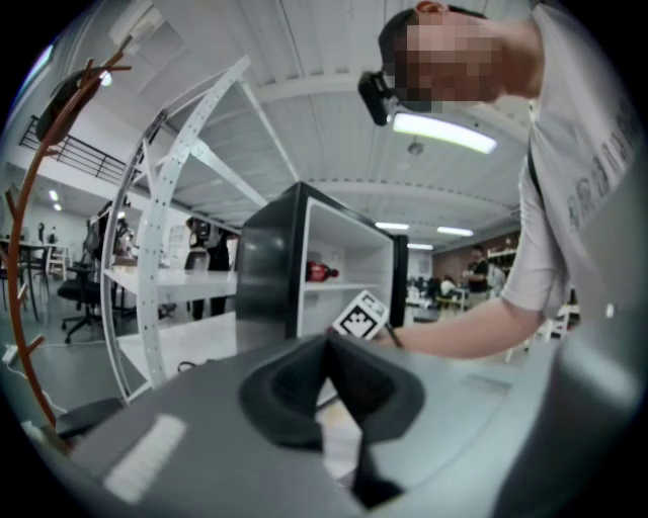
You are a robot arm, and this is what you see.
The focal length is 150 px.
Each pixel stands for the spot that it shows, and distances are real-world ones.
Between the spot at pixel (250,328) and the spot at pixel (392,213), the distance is 422.5 cm.
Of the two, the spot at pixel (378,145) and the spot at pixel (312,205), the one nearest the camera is the spot at pixel (312,205).
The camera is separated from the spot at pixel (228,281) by 54.2 cm.
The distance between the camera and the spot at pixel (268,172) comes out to 108.2 cm.
